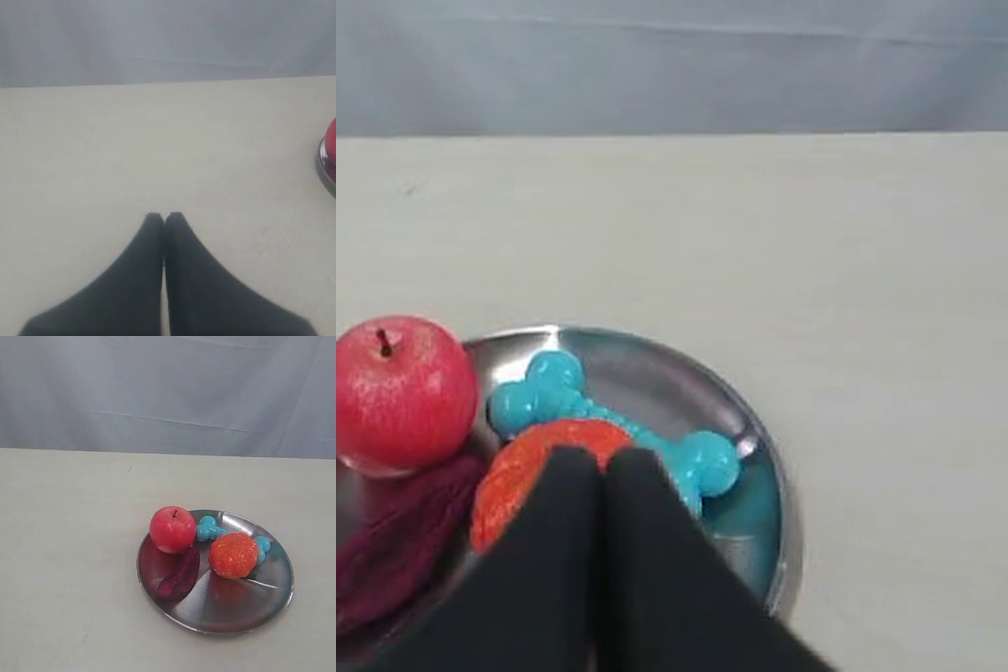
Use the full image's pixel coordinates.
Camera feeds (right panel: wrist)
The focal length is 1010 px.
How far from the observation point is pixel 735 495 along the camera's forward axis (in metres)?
0.49

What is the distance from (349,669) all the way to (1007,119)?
0.89 meters

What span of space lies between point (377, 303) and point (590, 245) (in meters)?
0.14

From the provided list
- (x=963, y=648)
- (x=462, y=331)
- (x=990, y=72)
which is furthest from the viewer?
(x=990, y=72)

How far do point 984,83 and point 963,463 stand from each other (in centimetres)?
67.5

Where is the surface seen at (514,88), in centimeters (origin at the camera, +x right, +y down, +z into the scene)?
(-18.1, -28.3, 113.6)

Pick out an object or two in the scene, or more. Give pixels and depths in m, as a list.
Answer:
- steel plate (758, 432): 0.502 m
- turquoise bone (542, 404): 0.521 m
- red apple (395, 393): 0.478 m

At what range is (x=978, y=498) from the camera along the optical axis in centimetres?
48.4

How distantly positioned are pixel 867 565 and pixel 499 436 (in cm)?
19.2

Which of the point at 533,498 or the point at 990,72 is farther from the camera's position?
the point at 990,72

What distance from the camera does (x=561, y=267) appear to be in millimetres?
642

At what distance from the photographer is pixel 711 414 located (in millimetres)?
520

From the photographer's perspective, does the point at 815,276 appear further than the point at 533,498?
Yes

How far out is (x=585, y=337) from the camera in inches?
22.30

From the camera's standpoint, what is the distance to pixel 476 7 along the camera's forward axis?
107.0 cm

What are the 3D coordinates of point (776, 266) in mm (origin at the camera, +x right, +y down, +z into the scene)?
(63, -42, 618)

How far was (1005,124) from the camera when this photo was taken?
1.09m

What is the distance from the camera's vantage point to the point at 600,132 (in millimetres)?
1168
